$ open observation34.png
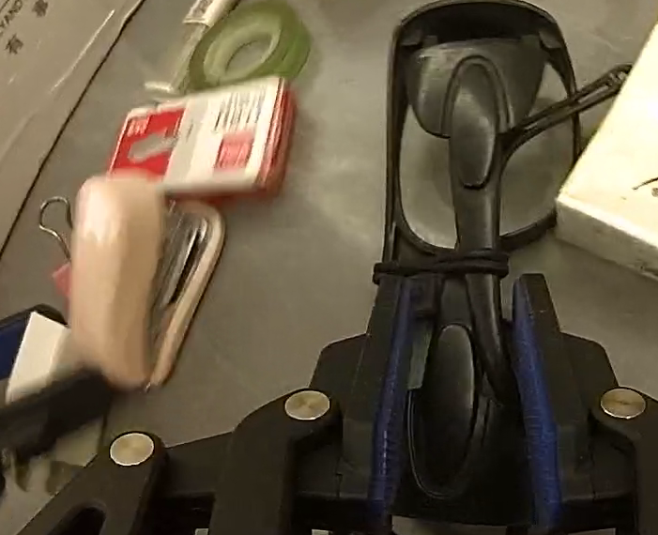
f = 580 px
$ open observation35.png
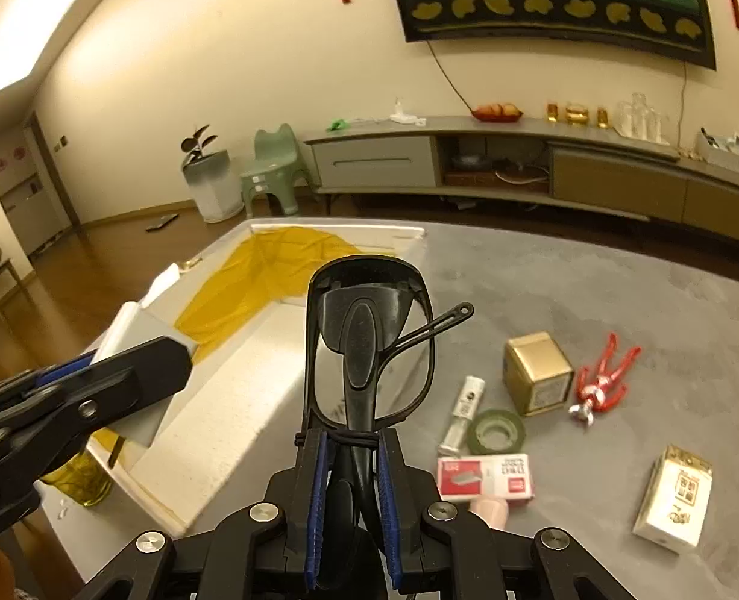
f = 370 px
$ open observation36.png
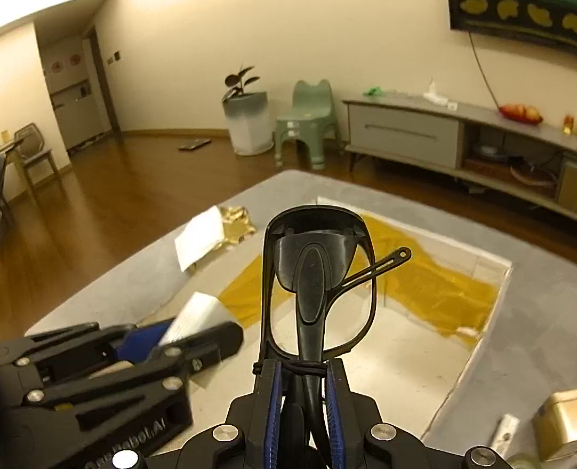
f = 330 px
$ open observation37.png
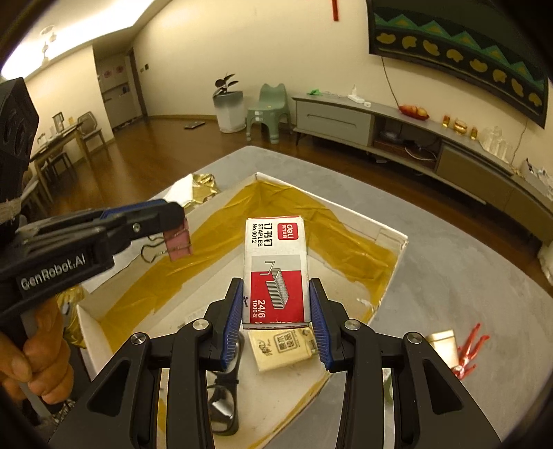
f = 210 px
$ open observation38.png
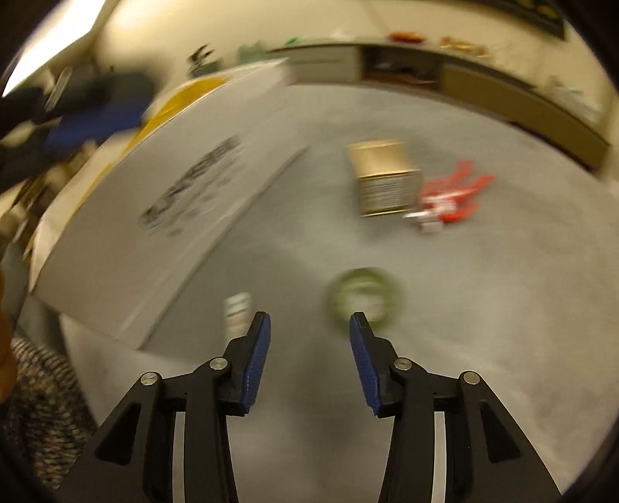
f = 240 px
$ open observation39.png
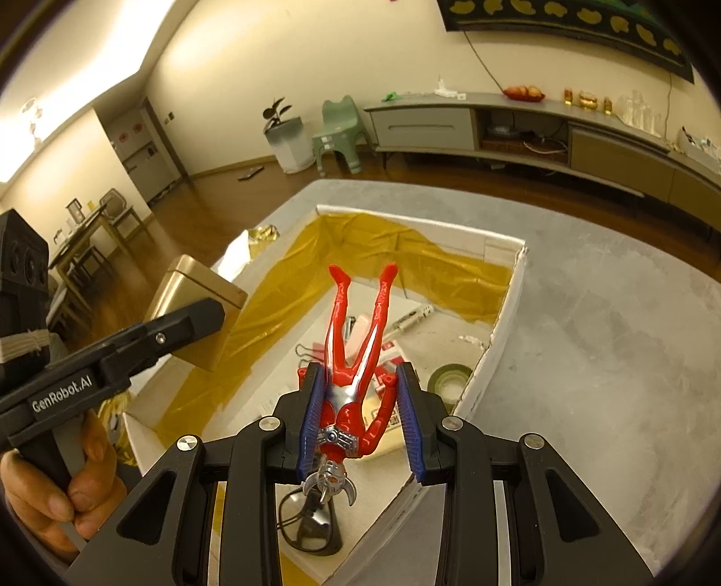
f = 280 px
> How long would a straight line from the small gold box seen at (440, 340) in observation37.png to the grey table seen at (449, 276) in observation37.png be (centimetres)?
16.0 cm
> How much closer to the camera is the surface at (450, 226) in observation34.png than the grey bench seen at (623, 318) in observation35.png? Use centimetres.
22.9 cm
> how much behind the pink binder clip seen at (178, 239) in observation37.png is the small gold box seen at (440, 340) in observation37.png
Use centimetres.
2.3 cm
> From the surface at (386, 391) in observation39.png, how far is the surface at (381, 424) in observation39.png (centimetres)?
1.5 cm
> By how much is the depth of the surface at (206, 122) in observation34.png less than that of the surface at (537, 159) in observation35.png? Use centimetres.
136.4 cm
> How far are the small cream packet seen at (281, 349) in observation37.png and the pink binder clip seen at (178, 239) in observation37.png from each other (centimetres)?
16.3 cm
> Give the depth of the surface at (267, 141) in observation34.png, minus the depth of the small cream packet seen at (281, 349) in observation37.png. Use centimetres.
-3.8 cm
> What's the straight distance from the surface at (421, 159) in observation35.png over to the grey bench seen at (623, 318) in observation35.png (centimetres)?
131.9 cm
